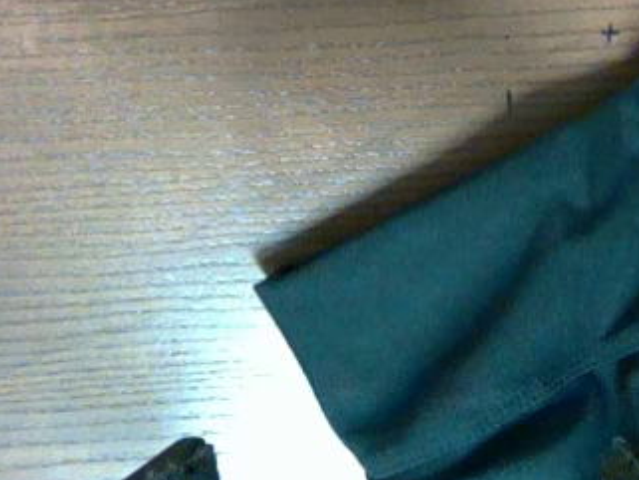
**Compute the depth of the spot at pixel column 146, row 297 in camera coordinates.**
roughly 20.5 centimeters

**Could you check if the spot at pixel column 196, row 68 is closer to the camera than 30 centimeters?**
yes

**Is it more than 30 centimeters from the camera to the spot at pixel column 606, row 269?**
no

